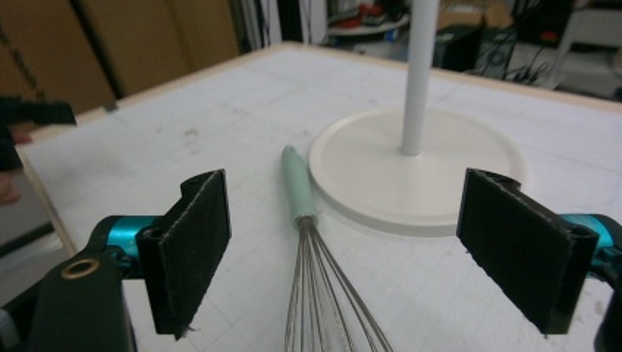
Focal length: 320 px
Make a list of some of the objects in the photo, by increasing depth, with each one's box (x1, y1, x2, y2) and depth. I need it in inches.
whisk with green handle: [282, 145, 393, 352]; 8.2 in
white round stand: [310, 110, 525, 236]; 12.4 in
cardboard box: [0, 0, 114, 114]; 59.8 in
cardboard box: [73, 0, 239, 97]; 68.0 in

